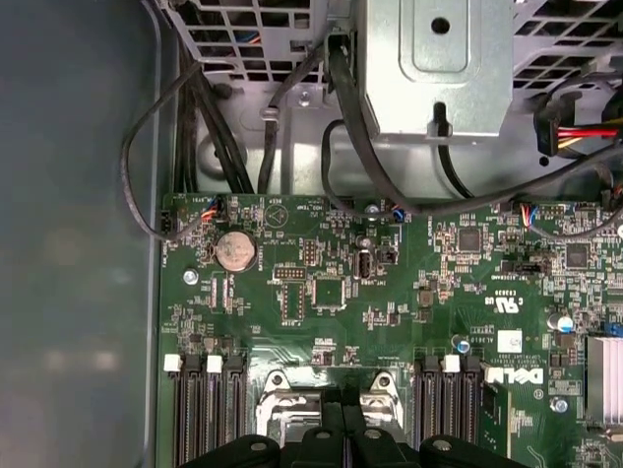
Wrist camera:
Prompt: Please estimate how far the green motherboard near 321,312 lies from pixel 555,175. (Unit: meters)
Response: distance from the green motherboard near 321,312 to pixel 555,175 is roughly 0.136 meters

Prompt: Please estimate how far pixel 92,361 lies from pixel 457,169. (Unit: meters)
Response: distance from pixel 92,361 to pixel 457,169 is roughly 0.201 meters

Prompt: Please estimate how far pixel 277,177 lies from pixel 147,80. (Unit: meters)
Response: distance from pixel 277,177 to pixel 147,80 is roughly 0.081 meters

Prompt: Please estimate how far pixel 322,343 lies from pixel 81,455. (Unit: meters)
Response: distance from pixel 322,343 to pixel 81,455 is roughly 0.113 meters

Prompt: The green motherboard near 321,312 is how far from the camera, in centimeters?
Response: The green motherboard near 321,312 is at a depth of 20.4 centimeters.

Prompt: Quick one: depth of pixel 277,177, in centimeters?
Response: The camera is separated from pixel 277,177 by 22.2 centimeters.

